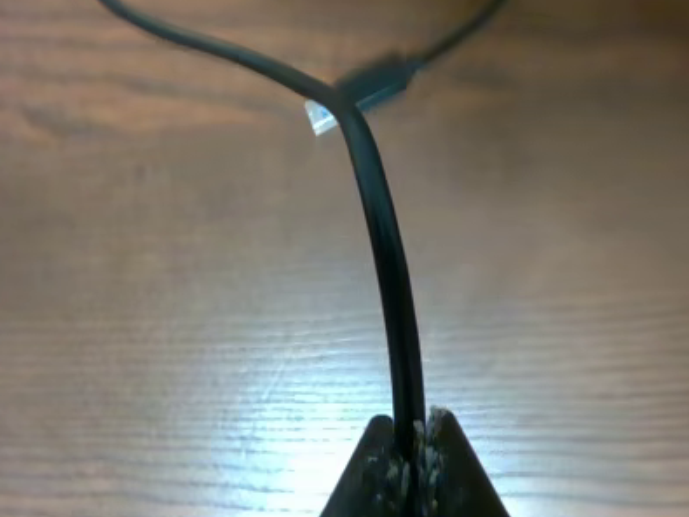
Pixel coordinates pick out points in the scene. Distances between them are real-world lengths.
> How far apart, point to point, are the spot at pixel [138, 441] and the spot at pixel [138, 28]?
approximately 0.174 m
> How far away does the spot at pixel [660, 348] sit from the point where this was shot?
approximately 0.212 m
> Does the spot at pixel [428, 112] lie beyond 0.1 m of the camera? Return a boolean.
true
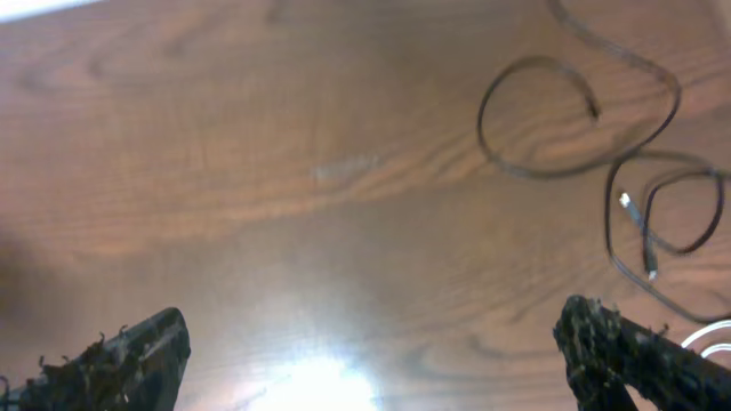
> How far apart, point to point, are the spot at pixel [179, 131] and the spot at pixel [185, 57]?
approximately 0.099 m
> How far away does the spot at pixel [497, 354] sit from the point where this was shot?
approximately 0.423 m
> Does the spot at pixel [441, 56] lie beyond 0.3 m of the camera? Return a boolean.
true
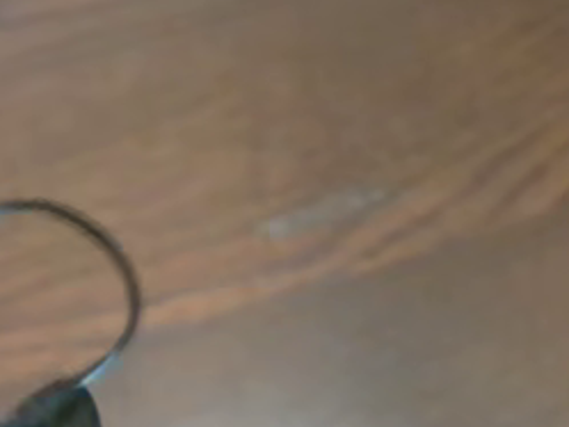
> How far apart, point to point, are the spot at pixel [163, 60] and the spot at pixel [485, 329]?
approximately 0.278 m
> How far away does the spot at pixel [163, 60] sit from the point where this was shot?
approximately 0.516 m
> Does the spot at pixel [353, 238] lie beyond 0.3 m of the camera? Return a boolean.
true
